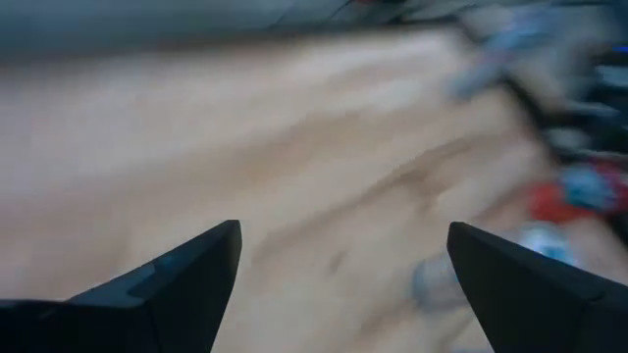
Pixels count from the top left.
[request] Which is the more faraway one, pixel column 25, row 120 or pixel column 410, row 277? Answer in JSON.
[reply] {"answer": "pixel column 410, row 277"}
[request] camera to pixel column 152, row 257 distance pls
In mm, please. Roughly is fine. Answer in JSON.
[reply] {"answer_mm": 249}
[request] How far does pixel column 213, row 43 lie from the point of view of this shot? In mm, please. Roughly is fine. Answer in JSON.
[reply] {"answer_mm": 358}
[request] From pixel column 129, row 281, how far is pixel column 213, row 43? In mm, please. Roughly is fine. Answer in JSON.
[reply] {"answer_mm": 352}
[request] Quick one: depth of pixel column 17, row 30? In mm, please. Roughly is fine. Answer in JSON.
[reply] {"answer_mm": 277}
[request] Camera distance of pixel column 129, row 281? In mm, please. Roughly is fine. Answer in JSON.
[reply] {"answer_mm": 63}
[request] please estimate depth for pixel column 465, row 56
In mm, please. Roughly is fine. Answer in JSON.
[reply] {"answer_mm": 563}
